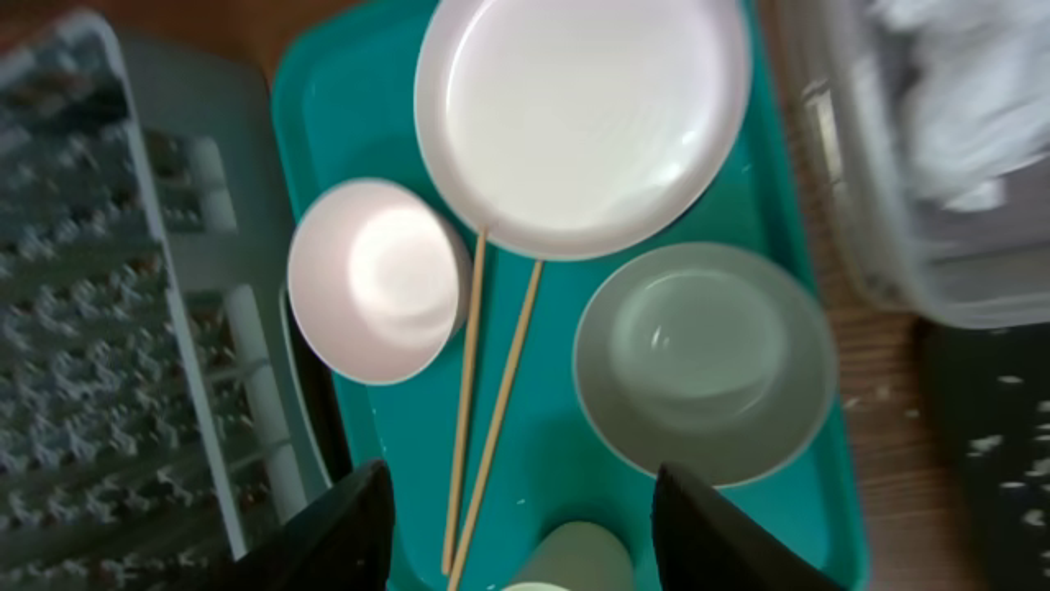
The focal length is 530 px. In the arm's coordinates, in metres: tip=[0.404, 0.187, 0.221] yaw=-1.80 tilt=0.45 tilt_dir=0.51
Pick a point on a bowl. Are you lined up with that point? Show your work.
Bowl: pixel (706, 363)
Where the gripper would land: (641, 316)
Gap right in the image ≈ 0.036 m
Gap up in the image ≈ -0.026 m
Image right, in the arm's axes = (cos(yaw), sin(yaw)) = (cos(-1.80), sin(-1.80)) = (-0.227, -0.974)
Image up, in the arm's axes = (-sin(yaw), cos(yaw)) = (0.974, -0.227)
Move = gap right × image right + gap up × image up = 0.036 × (-0.227, -0.974) + (-0.026) × (0.974, -0.227) = (-0.033, -0.029) m
Target = tip + move = (0.404, 0.187) + (-0.033, -0.029) = (0.371, 0.158) m
Length of the move = √((-0.033)² + (-0.029)²) = 0.044 m
Lined up (within 0.02 m)? 0.044 ≥ 0.02, so no
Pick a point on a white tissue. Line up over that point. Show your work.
White tissue: pixel (975, 109)
Where the gripper would land: (641, 316)
Gap right in the image ≈ 0.135 m
Gap up in the image ≈ 0.096 m
Image right, in the arm's axes = (cos(yaw), sin(yaw)) = (cos(-1.80), sin(-1.80)) = (-0.227, -0.974)
Image up, in the arm's axes = (-sin(yaw), cos(yaw)) = (0.974, -0.227)
Move = gap right × image right + gap up × image up = 0.135 × (-0.227, -0.974) + 0.096 × (0.974, -0.227) = (0.063, -0.153) m
Target = tip + move = (0.404, 0.187) + (0.063, -0.153) = (0.467, 0.034) m
Length of the move = √(0.063² + (-0.153)²) = 0.165 m
Lined up to begin with (within 0.02 m)? 0.165 ≥ 0.02, so no
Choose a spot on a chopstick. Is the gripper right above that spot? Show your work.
Chopstick: pixel (537, 268)
Where the gripper would land: (641, 316)
Gap right in the image ≈ -0.063 m
Gap up in the image ≈ 0.025 m
Image right, in the arm's axes = (cos(yaw), sin(yaw)) = (cos(-1.80), sin(-1.80)) = (-0.227, -0.974)
Image up, in the arm's axes = (-sin(yaw), cos(yaw)) = (0.974, -0.227)
Move = gap right × image right + gap up × image up = -0.063 × (-0.227, -0.974) + 0.025 × (0.974, -0.227) = (0.039, 0.056) m
Target = tip + move = (0.404, 0.187) + (0.039, 0.056) = (0.443, 0.243) m
Length of the move = √(0.039² + 0.056²) = 0.068 m
Lined up (within 0.02 m)? 0.068 ≥ 0.02, so no
